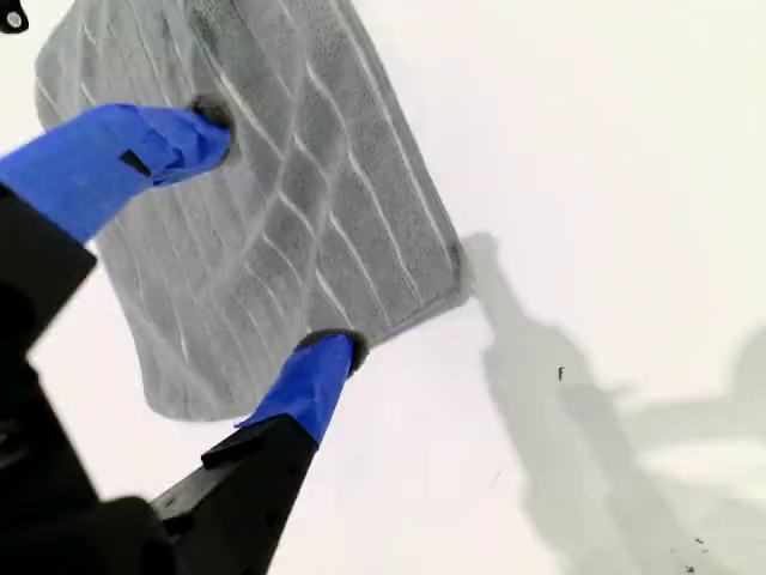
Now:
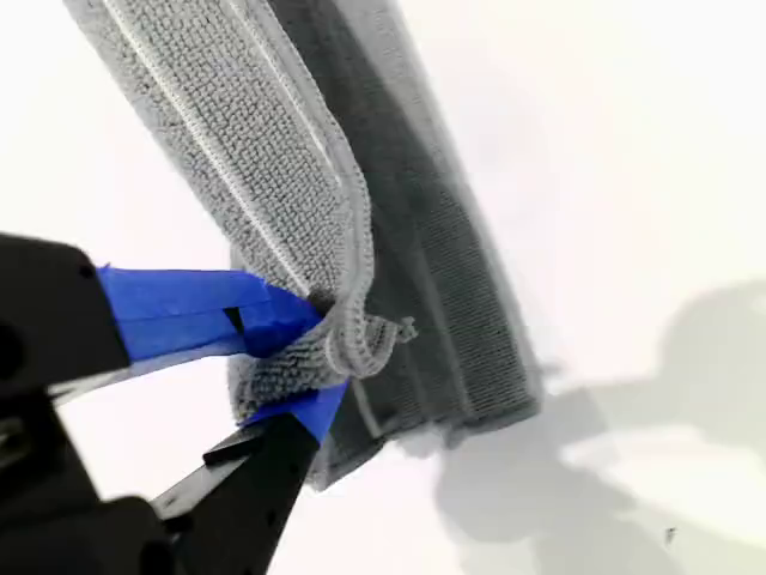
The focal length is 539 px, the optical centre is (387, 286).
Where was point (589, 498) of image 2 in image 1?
[512, 362]
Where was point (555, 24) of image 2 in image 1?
out of view
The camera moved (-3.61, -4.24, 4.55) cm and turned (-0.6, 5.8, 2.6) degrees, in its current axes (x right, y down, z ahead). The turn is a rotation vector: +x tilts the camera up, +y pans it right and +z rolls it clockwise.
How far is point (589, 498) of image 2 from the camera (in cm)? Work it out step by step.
Same point in image 1: (512, 362)
Lens distortion: small
Without the rotation = (512, 362) rotated by (0.6, -5.8, -2.6) degrees = (459, 351)
Parallax in y = 351 - 498 = -147 px
Pixels from centre = 351 - 286 = 65 px
Depth = (focal length · move down - pixels from centre · move ahead) / parallax = (539 · (-4.24) - 65 · 4.55) / (-147) = (-2285.36 - 295.75) / (-147) = -2581.11 / (-147) = 17.6 cm
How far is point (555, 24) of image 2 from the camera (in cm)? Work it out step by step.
Same point in image 1: out of view, so can't triangulate
Estimated depth ≈ 17.2 cm
